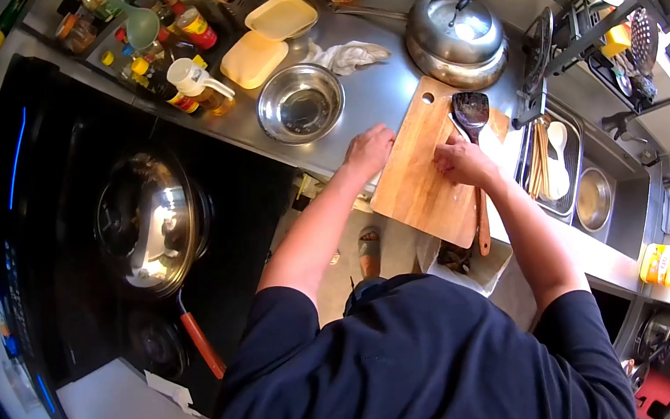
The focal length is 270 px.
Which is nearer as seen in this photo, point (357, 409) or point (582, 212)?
point (357, 409)

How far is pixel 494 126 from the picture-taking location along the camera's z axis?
549 millimetres

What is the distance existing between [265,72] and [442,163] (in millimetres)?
458

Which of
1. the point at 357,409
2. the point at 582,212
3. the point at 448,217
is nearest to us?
the point at 357,409

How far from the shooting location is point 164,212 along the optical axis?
473mm

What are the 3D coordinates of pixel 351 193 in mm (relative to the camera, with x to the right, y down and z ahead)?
(29, -29, 496)

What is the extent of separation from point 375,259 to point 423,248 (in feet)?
2.120

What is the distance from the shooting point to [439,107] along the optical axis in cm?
56.7

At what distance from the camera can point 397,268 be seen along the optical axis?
4.136 ft

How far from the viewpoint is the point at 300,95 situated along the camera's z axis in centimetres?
61.2

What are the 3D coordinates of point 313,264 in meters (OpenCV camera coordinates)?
(-0.032, 0.082, 0.399)

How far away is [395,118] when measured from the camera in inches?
25.18

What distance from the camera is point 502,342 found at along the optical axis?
23.0 centimetres

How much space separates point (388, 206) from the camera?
58.0 centimetres

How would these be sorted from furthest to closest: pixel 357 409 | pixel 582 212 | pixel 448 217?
1. pixel 582 212
2. pixel 448 217
3. pixel 357 409

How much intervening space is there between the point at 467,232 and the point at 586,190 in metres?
0.671

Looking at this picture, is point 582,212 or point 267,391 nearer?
point 267,391

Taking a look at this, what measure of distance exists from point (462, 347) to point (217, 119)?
0.754m

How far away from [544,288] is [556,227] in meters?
0.362

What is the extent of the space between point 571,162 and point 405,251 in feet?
2.818

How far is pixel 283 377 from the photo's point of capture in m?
0.212

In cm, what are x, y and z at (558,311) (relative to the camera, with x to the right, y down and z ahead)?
(27.5, 13.5, 23.7)
